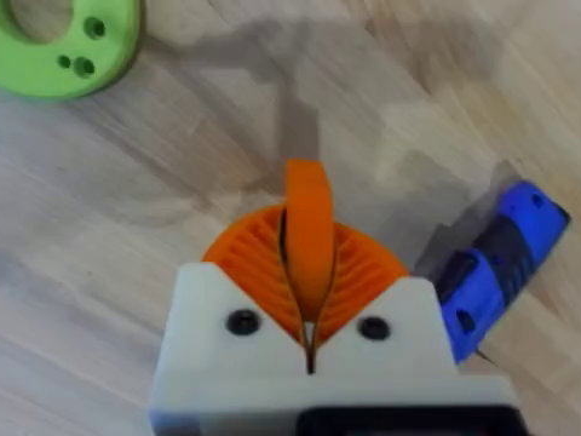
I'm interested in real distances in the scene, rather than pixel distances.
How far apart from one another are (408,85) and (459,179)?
2.72 inches

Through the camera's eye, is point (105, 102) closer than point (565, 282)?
Yes

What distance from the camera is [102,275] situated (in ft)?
0.903

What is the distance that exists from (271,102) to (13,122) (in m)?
0.140

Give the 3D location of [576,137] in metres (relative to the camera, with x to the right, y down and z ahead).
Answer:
(0.181, -0.051, 0.274)

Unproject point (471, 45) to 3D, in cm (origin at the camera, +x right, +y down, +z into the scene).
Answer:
(10.4, -9.9, 25.0)

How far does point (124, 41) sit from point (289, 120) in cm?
9.4

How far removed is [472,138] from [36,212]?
0.861 ft

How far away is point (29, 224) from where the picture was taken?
10.28 inches

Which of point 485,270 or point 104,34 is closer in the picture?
point 104,34

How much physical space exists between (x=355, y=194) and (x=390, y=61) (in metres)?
0.080

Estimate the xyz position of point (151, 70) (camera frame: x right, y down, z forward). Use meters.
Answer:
(-0.075, -0.080, 0.240)

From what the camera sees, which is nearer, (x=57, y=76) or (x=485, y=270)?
(x=57, y=76)

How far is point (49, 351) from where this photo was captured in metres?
0.288

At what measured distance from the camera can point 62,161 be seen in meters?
0.251

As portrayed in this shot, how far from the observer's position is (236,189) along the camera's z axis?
10.47 inches

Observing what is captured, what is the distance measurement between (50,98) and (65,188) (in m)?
0.055

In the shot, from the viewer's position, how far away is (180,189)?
0.263 metres

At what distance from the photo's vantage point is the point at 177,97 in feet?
0.805

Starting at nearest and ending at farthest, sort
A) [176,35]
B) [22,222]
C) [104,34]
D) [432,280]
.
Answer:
1. [104,34]
2. [176,35]
3. [22,222]
4. [432,280]

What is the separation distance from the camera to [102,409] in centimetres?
30.5

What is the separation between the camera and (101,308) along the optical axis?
0.925 feet

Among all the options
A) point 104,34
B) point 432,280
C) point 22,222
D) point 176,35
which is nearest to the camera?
point 104,34
